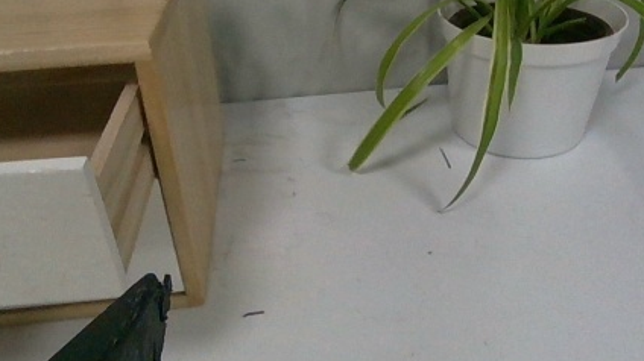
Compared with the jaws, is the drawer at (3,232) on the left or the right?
left
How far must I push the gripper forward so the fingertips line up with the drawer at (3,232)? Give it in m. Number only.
0.143
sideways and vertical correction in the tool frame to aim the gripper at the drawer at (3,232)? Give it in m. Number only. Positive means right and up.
-0.163, -0.106
